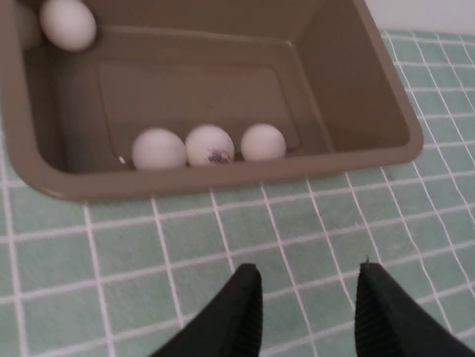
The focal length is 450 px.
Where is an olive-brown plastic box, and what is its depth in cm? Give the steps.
Pixel: (300, 170)
Edges: (1, 100), (408, 100)
Apparent size = 408 - 1 = 407 px
Real size: about 29.5 cm
Depth = focal length * real size / apparent size = 450 * 29.5 / 407 = 32.6 cm
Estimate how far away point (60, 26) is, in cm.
33.8
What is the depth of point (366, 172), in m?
0.477
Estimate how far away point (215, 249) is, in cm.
35.6
